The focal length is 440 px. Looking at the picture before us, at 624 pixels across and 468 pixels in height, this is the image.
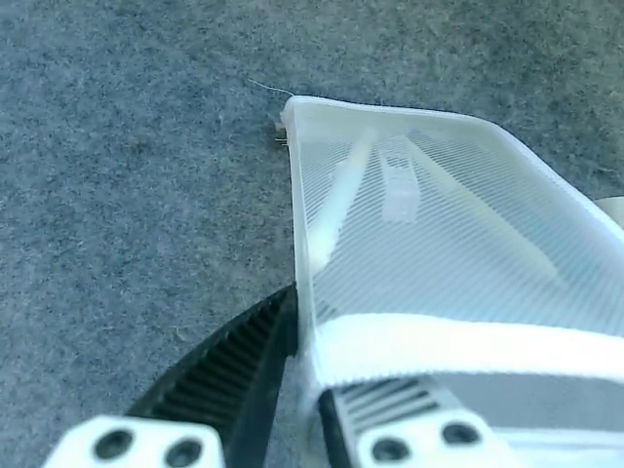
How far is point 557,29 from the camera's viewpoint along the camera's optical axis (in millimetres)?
291

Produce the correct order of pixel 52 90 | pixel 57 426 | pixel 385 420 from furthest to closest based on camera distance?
1. pixel 52 90
2. pixel 57 426
3. pixel 385 420

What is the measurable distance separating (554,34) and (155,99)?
264 mm

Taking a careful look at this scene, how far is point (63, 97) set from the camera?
0.282 m

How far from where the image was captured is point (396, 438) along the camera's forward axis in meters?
0.074

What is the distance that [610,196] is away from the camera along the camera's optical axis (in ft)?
0.906

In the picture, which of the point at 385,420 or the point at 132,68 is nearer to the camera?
the point at 385,420

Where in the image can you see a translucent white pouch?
(429, 245)

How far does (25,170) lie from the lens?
275 millimetres

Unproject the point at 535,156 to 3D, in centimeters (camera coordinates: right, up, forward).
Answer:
(13.9, 4.9, 27.4)

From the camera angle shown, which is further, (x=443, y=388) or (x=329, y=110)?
(x=329, y=110)

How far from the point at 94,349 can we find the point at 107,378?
19 mm

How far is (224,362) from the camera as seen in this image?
10.1 cm

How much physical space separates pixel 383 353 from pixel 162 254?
20.1cm

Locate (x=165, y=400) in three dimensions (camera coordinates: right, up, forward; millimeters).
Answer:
(-29, -32, 86)

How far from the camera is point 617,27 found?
0.958 feet

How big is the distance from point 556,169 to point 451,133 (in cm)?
7.3

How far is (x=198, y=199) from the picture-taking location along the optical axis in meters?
0.274
